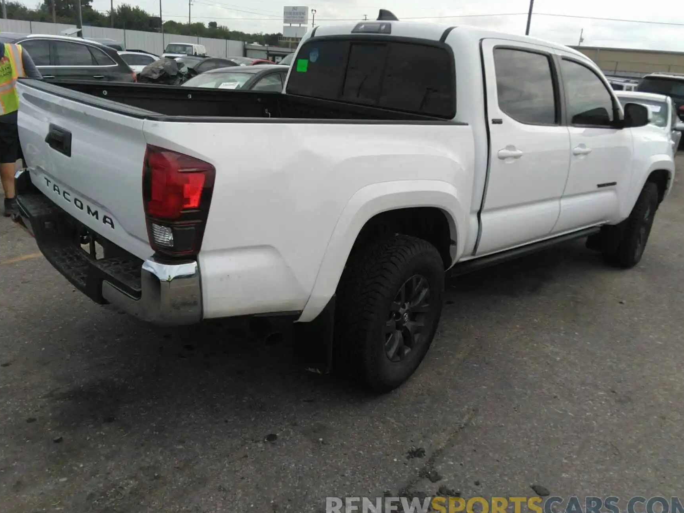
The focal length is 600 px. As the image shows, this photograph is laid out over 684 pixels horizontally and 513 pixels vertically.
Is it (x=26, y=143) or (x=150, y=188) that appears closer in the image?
(x=150, y=188)

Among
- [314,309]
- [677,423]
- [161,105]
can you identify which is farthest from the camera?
[161,105]

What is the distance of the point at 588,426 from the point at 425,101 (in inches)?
79.8

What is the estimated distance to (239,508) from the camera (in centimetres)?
239

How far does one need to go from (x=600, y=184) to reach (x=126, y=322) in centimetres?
364

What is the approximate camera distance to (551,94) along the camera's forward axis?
13.3 ft

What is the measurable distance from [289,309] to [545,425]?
1518 mm

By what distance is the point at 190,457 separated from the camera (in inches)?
105

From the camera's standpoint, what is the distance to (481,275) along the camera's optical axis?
5.34 metres

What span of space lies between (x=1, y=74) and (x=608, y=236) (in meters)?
5.92

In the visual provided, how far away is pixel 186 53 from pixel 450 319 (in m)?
32.4

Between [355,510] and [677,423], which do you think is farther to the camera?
[677,423]

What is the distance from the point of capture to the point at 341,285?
2.97 m

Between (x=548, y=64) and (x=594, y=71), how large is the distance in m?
0.78

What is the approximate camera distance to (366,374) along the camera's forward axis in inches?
118

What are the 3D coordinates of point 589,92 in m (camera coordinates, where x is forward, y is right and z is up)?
(4.47, 1.84, 1.22)

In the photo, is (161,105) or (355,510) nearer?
(355,510)

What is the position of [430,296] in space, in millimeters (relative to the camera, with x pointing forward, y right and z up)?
(3320, 492, -223)

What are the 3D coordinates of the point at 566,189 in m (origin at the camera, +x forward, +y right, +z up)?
(4.28, 1.60, 0.48)

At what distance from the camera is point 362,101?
13.0ft

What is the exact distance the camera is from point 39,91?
10.2ft

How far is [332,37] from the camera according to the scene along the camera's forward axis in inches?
165

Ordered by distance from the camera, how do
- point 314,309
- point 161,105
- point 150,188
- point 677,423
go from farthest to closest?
point 161,105
point 677,423
point 314,309
point 150,188
